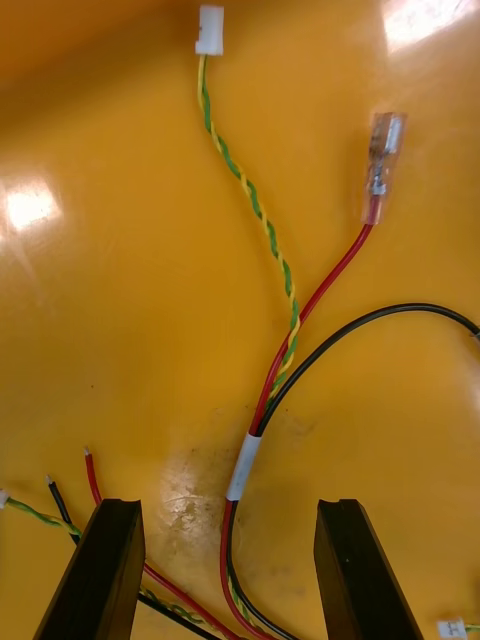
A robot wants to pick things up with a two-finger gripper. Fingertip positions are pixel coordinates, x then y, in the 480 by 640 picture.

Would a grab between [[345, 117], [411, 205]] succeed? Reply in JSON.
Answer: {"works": false, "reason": "slips"}

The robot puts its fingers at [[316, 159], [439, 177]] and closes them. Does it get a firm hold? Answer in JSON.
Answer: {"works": true}

